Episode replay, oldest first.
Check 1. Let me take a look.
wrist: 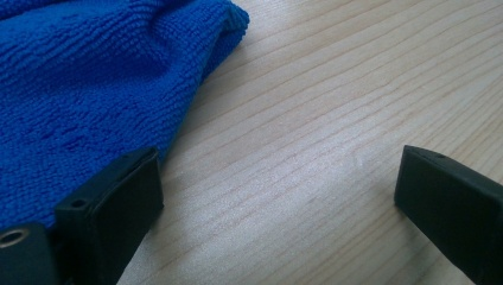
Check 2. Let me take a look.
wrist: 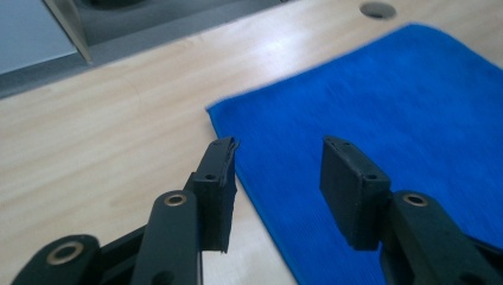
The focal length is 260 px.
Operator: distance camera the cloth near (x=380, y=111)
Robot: ~24.7 centimetres.
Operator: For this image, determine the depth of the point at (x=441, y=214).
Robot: ~6.3 centimetres.
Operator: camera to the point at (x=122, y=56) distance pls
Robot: ~126.8 centimetres.
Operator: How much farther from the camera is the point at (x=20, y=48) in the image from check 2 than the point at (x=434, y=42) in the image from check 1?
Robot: 94.1 centimetres.
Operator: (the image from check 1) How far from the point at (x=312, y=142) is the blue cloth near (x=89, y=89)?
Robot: ~9.0 centimetres.
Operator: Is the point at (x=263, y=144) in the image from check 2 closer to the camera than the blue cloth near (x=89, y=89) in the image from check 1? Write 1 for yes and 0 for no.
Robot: 0
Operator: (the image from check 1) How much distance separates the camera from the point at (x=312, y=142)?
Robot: ~11.0 centimetres.
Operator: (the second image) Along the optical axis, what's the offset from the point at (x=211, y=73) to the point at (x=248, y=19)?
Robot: ~6.4 centimetres.
